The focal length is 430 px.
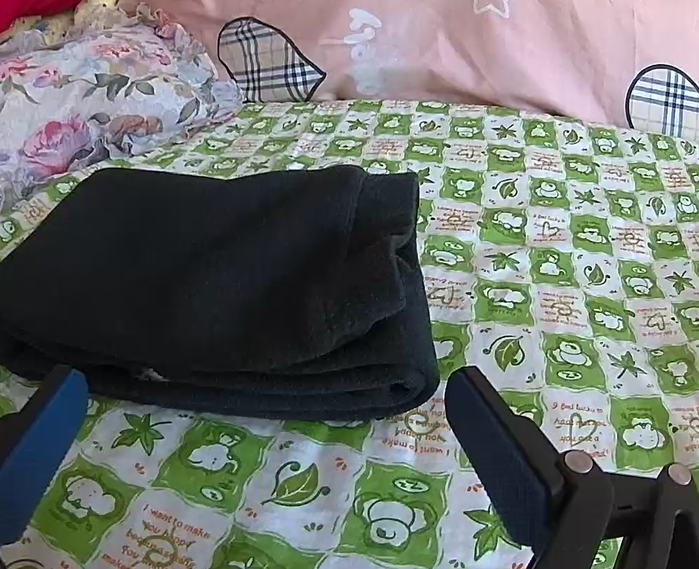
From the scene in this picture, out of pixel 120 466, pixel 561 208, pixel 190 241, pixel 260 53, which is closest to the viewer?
pixel 120 466

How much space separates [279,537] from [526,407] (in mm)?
125

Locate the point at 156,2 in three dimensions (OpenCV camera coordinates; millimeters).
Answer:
(-275, -428, 498)

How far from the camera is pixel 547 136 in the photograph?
400 millimetres

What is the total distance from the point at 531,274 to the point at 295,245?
17.6 cm

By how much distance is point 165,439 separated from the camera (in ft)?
0.563

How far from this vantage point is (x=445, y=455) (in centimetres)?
17.4

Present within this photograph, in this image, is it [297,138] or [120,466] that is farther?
[297,138]

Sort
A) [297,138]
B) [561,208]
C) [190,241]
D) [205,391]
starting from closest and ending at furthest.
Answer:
[205,391] → [190,241] → [561,208] → [297,138]

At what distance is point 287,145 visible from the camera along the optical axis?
0.433 meters

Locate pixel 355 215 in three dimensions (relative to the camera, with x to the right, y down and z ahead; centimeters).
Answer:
(0.3, -3.3, 20.5)

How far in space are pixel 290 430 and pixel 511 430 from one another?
0.122m

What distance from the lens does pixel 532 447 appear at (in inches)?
3.16

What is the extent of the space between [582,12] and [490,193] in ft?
0.884

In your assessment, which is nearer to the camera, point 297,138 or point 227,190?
point 227,190

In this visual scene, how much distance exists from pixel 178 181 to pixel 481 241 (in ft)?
0.713

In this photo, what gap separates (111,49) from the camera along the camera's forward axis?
1.489 ft

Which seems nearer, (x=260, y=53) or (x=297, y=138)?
(x=297, y=138)

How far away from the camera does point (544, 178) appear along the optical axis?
36.4 cm

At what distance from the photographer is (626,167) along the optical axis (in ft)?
1.202

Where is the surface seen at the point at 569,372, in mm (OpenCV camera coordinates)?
(119, 48, 206)

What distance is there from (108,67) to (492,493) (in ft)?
1.950

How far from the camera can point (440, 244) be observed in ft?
1.017
